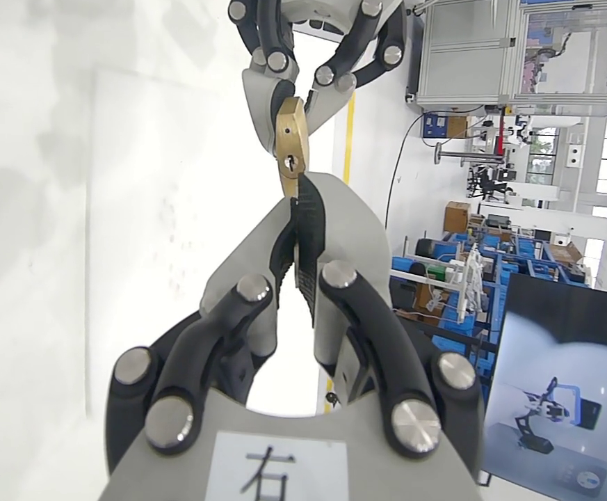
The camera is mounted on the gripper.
farther one between point (379, 107) and point (588, 126):
Point (588, 126).
shallower of point (197, 19) and point (561, 32):
Point (197, 19).
Euclidean distance point (588, 126) to point (605, 379):
5.71 m.
depth to point (501, 266):
5.04 m.
est. distance point (379, 107) to point (567, 24):
1.76 m.
estimated depth of point (567, 24):
2.53 m.
point (605, 379) distance from viewpoint:
1.89 m.
point (561, 32) distance from point (501, 266):
3.30 m.
